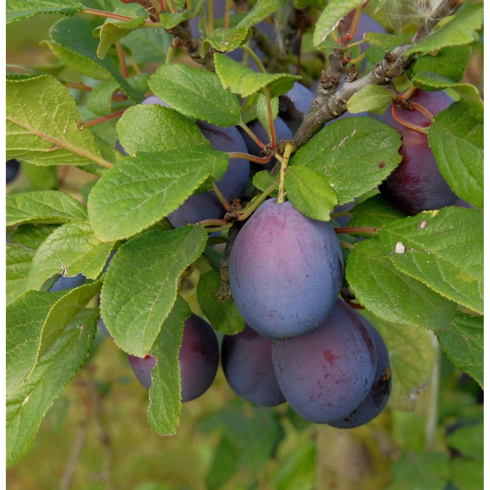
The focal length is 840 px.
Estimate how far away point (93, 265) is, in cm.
28.3
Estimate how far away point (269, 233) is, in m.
0.274
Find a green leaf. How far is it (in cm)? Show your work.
Location: (46, 383)
Endpoints: (7, 465), (92, 310)
Size in pixels = sqrt((92 - 7)**2 + (465 - 310)**2) = 177 px
Physical size ~ 6.4 cm
Distance = focal length * physical size / size in pixels = 840 * 6.4 / 177 = 30.4 cm
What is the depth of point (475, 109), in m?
0.256
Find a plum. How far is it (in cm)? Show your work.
Location: (285, 270)
Endpoints: (284, 203), (285, 337)
Size in pixels = sqrt((285 - 284)**2 + (337 - 203)**2) = 134 px
Physical size ~ 4.4 cm
Distance = focal length * physical size / size in pixels = 840 * 4.4 / 134 = 27.6 cm
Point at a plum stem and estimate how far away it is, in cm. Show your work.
Location: (283, 170)
Endpoints: (278, 203), (289, 141)
Size in pixels = sqrt((289 - 278)**2 + (203 - 141)**2) = 63 px
Physical size ~ 2.1 cm
Distance = focal length * physical size / size in pixels = 840 * 2.1 / 63 = 28.0 cm
